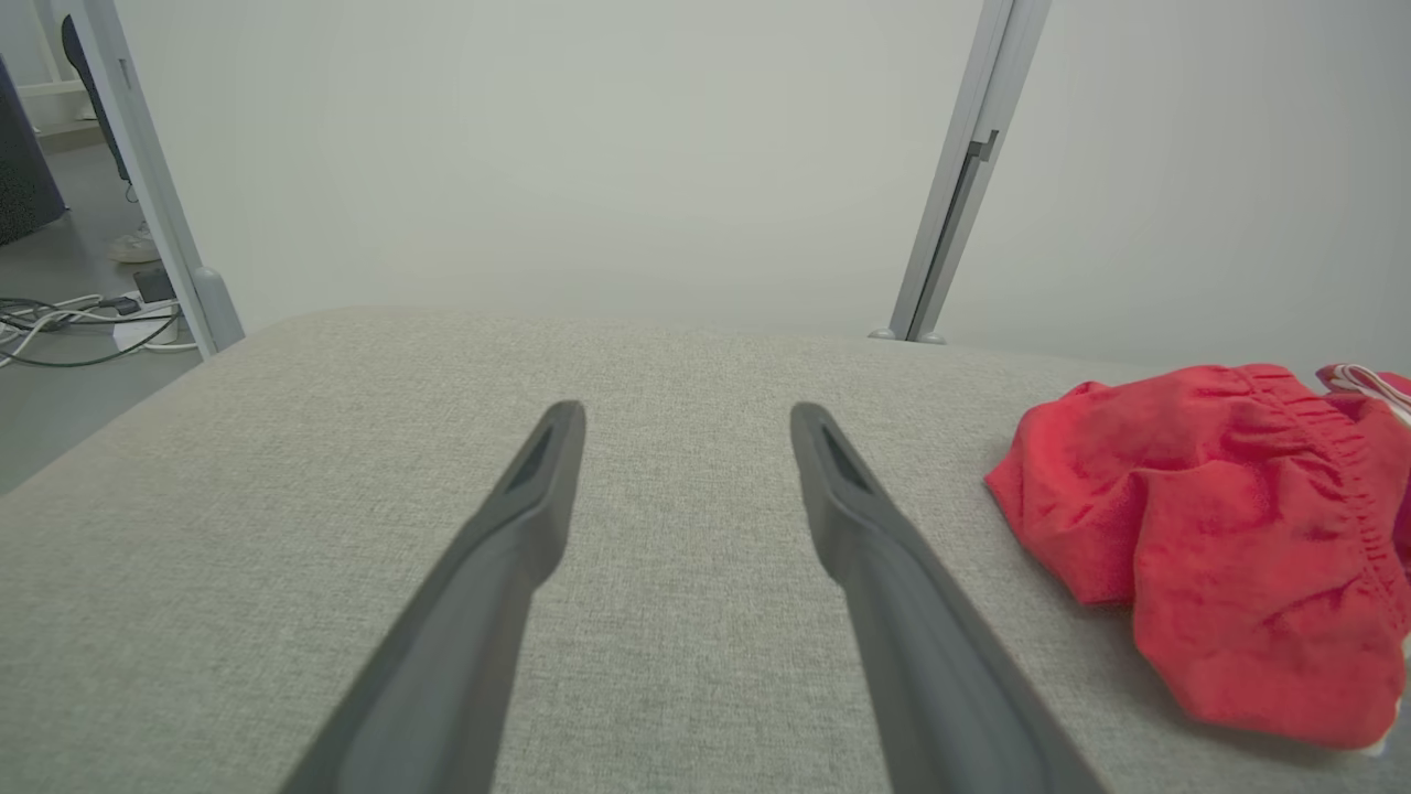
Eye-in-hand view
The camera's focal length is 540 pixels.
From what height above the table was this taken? 19.0cm
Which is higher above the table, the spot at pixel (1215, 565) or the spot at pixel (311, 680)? the spot at pixel (1215, 565)
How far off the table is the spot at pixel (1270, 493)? 7.3cm
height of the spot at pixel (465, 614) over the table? 13.0cm
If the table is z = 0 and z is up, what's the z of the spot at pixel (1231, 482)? 7.1cm
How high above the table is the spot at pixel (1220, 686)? 2.2cm
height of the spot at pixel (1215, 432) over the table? 7.8cm
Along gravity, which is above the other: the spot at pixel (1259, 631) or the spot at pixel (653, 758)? the spot at pixel (1259, 631)
